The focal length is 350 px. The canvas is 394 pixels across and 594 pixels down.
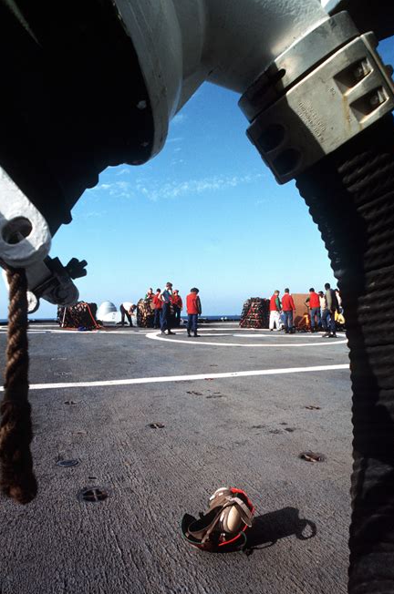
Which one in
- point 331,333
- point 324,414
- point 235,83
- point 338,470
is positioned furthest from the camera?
point 331,333

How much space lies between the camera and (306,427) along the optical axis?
8.81 feet

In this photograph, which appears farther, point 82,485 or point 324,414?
point 324,414

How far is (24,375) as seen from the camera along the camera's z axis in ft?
2.46

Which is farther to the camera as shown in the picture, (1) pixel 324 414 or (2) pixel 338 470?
(1) pixel 324 414

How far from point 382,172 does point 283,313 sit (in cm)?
1628

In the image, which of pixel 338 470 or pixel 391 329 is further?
pixel 338 470

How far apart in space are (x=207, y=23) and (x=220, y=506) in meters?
1.63

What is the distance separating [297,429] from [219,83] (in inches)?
94.5

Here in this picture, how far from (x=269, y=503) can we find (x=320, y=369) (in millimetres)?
4178

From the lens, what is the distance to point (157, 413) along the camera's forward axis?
306 cm

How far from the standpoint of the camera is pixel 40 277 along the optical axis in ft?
3.09

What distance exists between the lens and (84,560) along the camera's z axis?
4.03 feet

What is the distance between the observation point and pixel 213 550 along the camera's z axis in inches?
51.4

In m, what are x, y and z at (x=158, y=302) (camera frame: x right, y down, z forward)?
(-1.76, 0.27, 15.83)

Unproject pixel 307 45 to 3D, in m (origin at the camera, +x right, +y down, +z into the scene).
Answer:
(0.28, -0.64, 0.87)

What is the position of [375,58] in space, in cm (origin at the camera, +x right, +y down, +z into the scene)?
(43, -58, 84)

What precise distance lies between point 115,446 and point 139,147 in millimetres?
1977

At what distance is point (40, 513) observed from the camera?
4.94 feet

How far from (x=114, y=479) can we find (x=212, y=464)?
566 mm

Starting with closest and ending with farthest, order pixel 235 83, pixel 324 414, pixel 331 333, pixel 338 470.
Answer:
pixel 235 83
pixel 338 470
pixel 324 414
pixel 331 333

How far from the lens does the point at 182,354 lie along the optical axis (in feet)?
23.7

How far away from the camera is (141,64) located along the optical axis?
722mm
